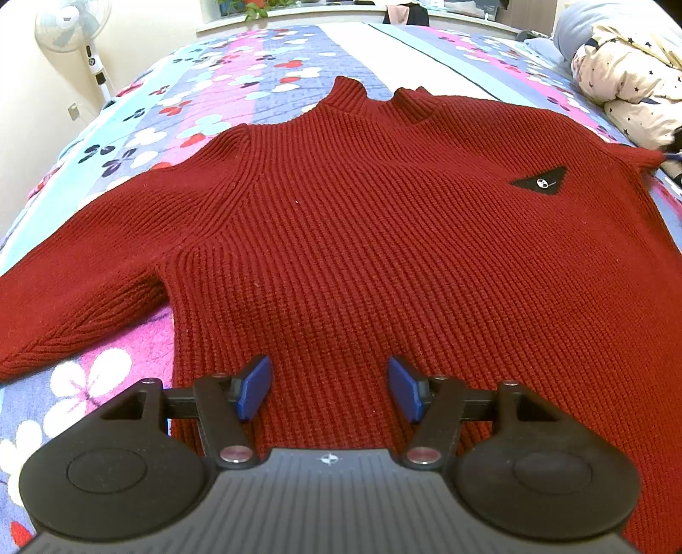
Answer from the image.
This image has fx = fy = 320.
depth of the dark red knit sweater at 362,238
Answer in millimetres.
192 millimetres

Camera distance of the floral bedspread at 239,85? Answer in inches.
18.1 inches

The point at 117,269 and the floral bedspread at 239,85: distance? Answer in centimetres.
43.5 centimetres

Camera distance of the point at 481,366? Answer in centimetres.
13.7 centimetres

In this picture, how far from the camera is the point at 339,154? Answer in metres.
0.256 metres

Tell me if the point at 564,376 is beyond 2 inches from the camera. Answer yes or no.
Yes

